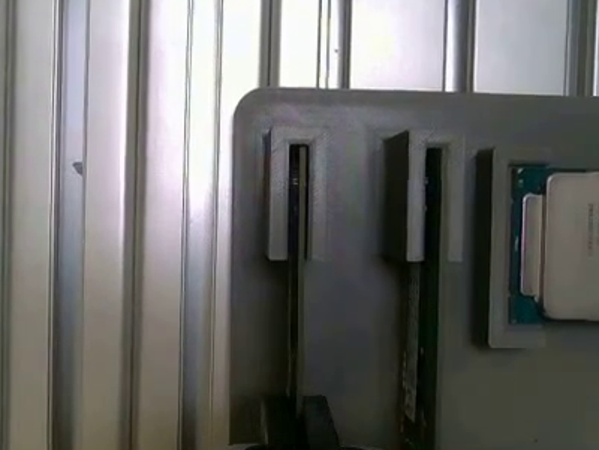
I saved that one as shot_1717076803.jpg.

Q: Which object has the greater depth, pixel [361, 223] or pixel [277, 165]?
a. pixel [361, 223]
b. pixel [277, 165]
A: a
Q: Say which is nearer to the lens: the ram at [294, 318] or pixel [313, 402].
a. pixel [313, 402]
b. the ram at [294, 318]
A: a
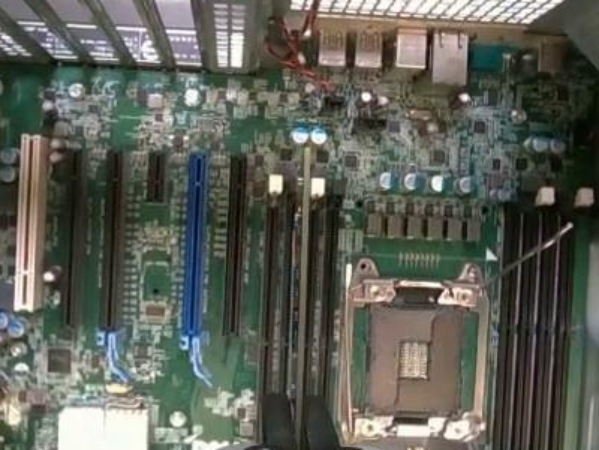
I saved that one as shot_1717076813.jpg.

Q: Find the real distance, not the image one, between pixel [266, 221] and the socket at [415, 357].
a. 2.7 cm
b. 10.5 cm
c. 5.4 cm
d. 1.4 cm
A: b
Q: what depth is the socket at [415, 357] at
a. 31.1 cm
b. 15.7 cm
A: a
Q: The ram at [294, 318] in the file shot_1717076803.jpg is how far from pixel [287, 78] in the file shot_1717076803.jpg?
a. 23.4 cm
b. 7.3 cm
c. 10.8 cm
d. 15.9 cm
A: b
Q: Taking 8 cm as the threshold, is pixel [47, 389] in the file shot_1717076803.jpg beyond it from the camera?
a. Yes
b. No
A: a
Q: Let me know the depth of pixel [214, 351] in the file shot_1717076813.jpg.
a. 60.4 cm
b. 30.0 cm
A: b
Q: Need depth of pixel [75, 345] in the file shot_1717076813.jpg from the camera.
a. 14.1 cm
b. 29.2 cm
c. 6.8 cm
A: b
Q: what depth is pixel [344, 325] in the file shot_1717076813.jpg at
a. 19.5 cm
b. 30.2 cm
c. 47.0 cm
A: b
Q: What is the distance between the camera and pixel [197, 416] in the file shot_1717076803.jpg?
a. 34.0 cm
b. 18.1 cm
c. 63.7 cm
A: b
